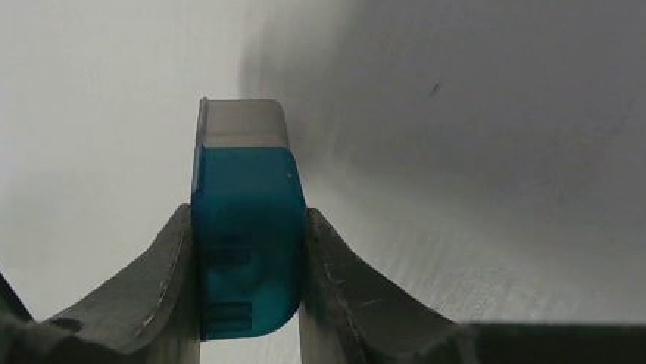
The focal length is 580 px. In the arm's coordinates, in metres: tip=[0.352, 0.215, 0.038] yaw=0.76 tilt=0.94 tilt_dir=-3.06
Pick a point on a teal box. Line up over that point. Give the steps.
Teal box: pixel (249, 238)
Going straight down, the gripper lands at: (312, 193)
Offset right in the image ≈ 0.023 m (measured in the arm's xy plane; from this camera angle, the point appears left of the landing spot)
Offset up in the image ≈ 0.011 m (measured in the arm's xy plane; from this camera angle, the point appears below the landing spot)
Image right, in the arm's axes = (cos(yaw), sin(yaw)) = (cos(0.76), sin(0.76)) = (0.725, 0.689)
Image up, in the arm's axes = (-sin(yaw), cos(yaw)) = (-0.689, 0.725)
Move = offset right × image right + offset up × image up = 0.023 × (0.725, 0.689) + 0.011 × (-0.689, 0.725) = (0.009, 0.024) m
New position = tip + move = (0.352, 0.215) + (0.009, 0.024) = (0.361, 0.239) m
Distance to move = √(0.009² + 0.024²) = 0.026 m
Already lined up (within 0.02 m)? 0.026 ≥ 0.02, so no
